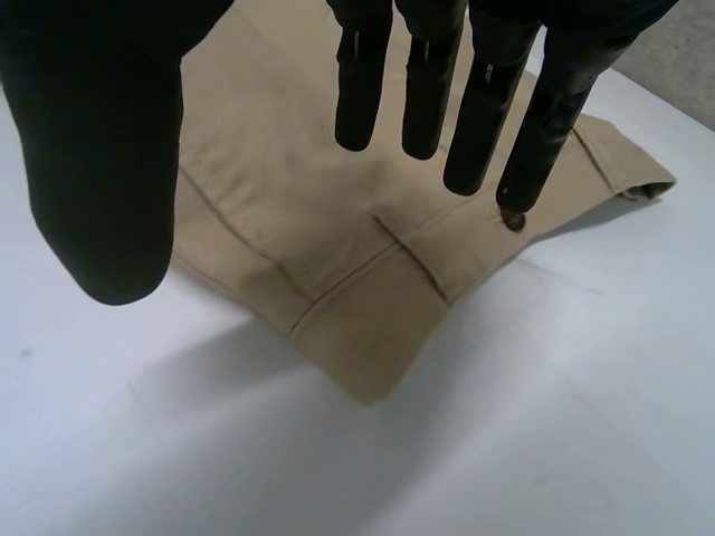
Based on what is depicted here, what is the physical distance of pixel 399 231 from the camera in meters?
0.225

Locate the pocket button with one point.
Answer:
(514, 220)

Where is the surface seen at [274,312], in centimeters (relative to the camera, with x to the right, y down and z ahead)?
(-3.2, 1.9, 17.6)

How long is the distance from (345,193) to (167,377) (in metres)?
0.126

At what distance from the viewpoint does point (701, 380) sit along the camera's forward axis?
225mm

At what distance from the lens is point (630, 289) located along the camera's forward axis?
0.260 meters

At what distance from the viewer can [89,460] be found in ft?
0.409

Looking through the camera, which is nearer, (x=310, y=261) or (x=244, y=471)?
(x=244, y=471)

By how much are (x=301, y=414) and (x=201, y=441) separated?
33mm

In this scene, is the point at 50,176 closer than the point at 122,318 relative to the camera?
Yes

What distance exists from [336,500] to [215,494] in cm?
3.7

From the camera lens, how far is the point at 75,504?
0.117 m

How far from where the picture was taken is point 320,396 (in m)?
0.159

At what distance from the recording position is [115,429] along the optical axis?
13.2cm

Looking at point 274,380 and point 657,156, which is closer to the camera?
point 274,380

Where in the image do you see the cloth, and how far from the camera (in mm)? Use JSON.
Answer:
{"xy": [323, 189], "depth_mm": 228}

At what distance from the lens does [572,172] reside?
291mm

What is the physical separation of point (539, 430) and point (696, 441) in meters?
0.083

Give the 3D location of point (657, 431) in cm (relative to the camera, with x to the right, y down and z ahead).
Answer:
(13.6, 7.5, 19.4)
